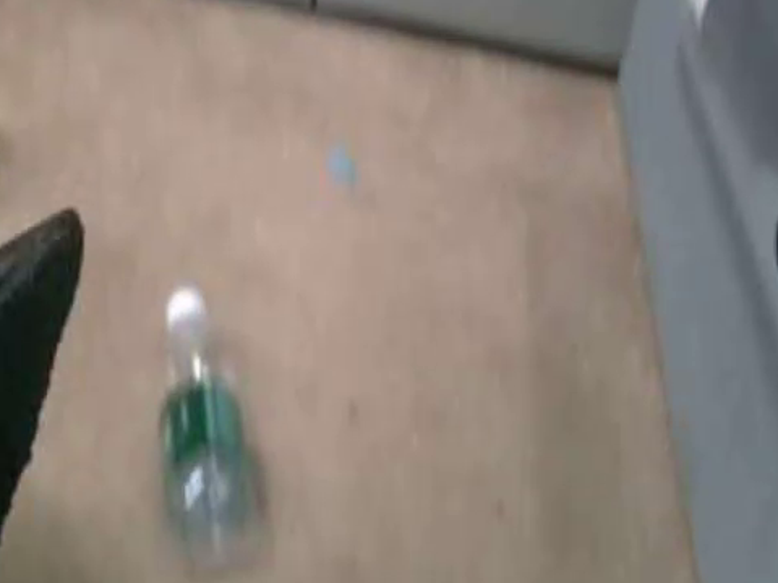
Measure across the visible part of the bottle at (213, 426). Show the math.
True span ≈ 5.7 cm
Edges: (160, 432), (244, 424)
Span in pixels = sqrt((244 - 160)^2 + (432 - 424)^2) = 84 px
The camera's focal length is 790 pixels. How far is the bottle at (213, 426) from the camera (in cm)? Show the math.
Depth = focal length * true span / span in pixels = 790 * 5.7 / 84 = 53.6 cm
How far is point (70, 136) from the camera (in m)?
0.810
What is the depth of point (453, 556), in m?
0.551
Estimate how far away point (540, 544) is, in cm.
56.6
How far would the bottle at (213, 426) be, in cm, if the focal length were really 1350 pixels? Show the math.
Depth = focal length * true span / span in pixels = 1350 * 5.7 / 84 = 91.6 cm
